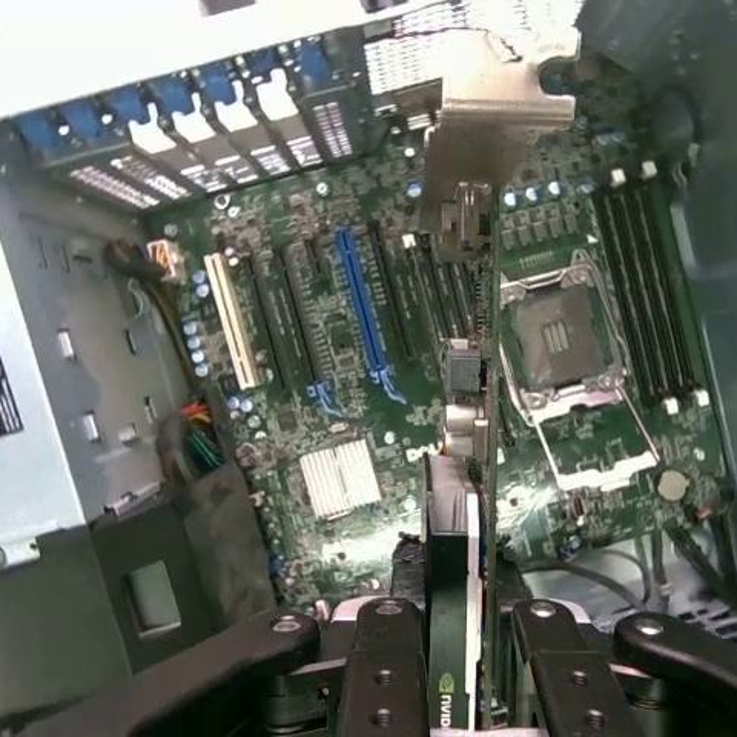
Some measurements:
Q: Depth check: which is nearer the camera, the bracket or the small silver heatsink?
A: The bracket is closer.
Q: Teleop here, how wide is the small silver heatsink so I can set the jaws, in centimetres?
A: Around 4.4 cm across.
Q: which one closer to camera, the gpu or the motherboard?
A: The gpu is the nearer one.
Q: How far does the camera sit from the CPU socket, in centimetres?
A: Looks like 39.3 cm.
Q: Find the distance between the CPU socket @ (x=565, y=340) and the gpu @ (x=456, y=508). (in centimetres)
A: The distance is about 27.8 cm.
